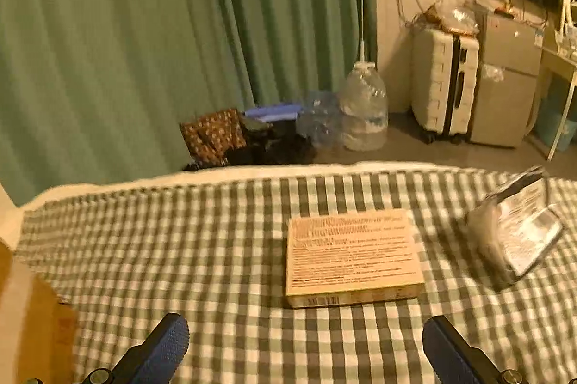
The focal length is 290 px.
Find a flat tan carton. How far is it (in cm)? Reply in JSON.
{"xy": [353, 259], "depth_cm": 20.9}
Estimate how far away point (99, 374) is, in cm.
6.0
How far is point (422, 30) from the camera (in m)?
1.07
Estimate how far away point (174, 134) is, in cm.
109.3
